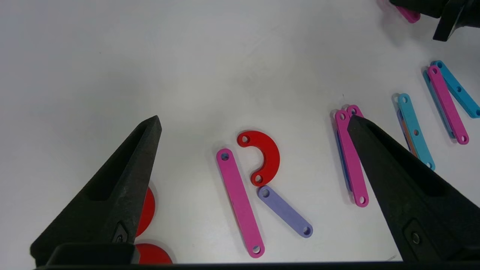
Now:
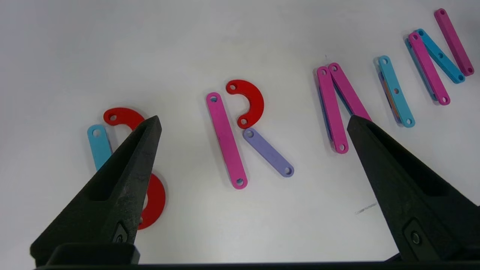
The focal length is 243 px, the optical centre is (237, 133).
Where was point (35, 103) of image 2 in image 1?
[13, 173]
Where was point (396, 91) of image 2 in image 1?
[416, 133]
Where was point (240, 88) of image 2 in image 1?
[253, 140]
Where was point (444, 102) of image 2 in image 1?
[463, 141]
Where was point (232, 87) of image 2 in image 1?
[244, 138]
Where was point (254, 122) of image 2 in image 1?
[270, 179]
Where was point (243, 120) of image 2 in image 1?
[258, 177]
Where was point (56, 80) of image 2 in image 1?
[38, 143]
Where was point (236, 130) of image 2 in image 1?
[250, 189]
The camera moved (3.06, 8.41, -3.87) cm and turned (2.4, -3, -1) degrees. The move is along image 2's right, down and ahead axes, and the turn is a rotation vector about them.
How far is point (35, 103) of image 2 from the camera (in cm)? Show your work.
Match in image 1: (13, 173)
Lens distortion: small
Corrected for the turn = (13, 173) rotated by (-2.4, 3, 1) degrees = (33, 178)
Parallax in y = 178 - 103 = 75 px
Pixels from centre = 178 - 133 = 45 px
Depth = (focal length × move down - pixels from centre × move ahead) / parallax = (243 × 8.41 - 45 × (-3.87)) / 75 = (2043.63 - (-174.15)) / 75 = 2217.78 / 75 = 29.6 cm
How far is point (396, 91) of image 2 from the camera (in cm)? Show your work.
Match in image 1: (416, 133)
Lens distortion: small
Corrected for the turn = (416, 133) rotated by (-2.4, 3, 1) degrees = (437, 147)
Parallax in y = 147 - 91 = 56 px
Pixels from centre = 147 - 133 = 14 px
Depth = (focal length × move down - pixels from centre × move ahead) / parallax = (243 × 8.41 - 14 × (-3.87)) / 56 = (2043.63 - (-54.18)) / 56 = 2097.81 / 56 = 37.5 cm
